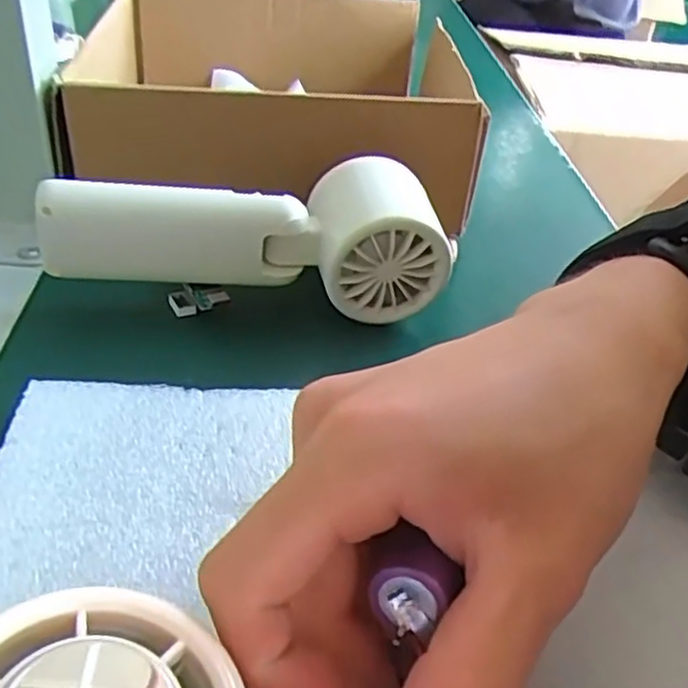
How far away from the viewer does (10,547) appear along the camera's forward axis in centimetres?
20.7

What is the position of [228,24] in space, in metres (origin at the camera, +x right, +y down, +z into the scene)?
(-0.082, -0.225, 0.515)

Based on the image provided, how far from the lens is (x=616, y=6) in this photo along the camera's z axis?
119.4 cm

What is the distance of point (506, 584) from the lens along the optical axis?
0.15 meters

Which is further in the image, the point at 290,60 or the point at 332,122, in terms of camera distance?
the point at 290,60

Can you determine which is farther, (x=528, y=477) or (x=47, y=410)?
(x=47, y=410)

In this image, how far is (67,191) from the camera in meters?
0.28

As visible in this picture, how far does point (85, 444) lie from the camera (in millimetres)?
238

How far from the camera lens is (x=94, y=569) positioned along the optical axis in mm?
204

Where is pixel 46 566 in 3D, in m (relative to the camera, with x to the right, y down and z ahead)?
(-0.082, 0.062, 0.203)

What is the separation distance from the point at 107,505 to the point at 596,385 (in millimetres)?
145

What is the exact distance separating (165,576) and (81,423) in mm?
67

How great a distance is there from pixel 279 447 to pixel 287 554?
0.342ft

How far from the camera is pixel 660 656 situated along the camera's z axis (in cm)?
19.7

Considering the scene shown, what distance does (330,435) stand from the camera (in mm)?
148

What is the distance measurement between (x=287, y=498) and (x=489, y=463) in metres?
0.04

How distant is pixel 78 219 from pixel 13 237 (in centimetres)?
8.3

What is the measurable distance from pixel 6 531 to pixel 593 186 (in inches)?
30.32

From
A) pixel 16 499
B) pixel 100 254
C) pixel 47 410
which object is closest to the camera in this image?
pixel 16 499

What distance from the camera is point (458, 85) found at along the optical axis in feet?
1.77

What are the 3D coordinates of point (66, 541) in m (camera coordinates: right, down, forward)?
(-0.080, 0.057, 0.210)

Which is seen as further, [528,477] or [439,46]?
[439,46]

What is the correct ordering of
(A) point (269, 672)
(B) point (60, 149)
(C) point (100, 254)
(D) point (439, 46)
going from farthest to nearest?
(D) point (439, 46)
(B) point (60, 149)
(C) point (100, 254)
(A) point (269, 672)
